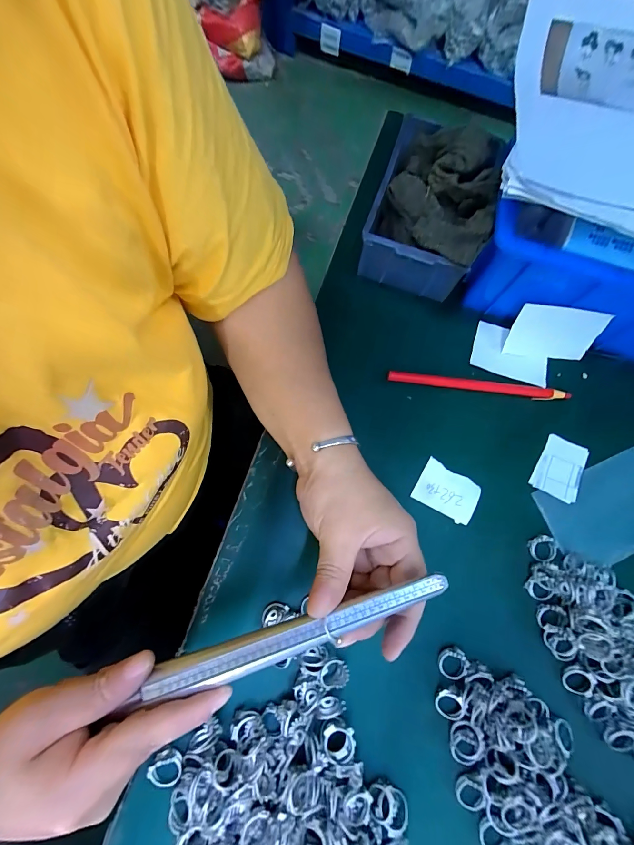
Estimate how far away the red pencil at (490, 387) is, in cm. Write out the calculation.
Edge pixels: (387, 374), (570, 396)
Actual span across the view ≈ 16.9 cm
Span in the image = √((570 − 387)² + (396 − 374)²) = 184 px
Focal length ≈ 320 px
Depth = focal length × actual span / span in the image = 320 × 16.9 / 184 = 29.4 cm
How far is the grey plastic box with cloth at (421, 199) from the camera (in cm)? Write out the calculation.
Edge pixels: (468, 123), (405, 292)
Actual span across the view ≈ 16.5 cm
Span in the image = √((468 − 405)² + (292 − 123)²) = 180 px
Depth = focal length × actual span / span in the image = 320 × 16.5 / 180 = 29.3 cm
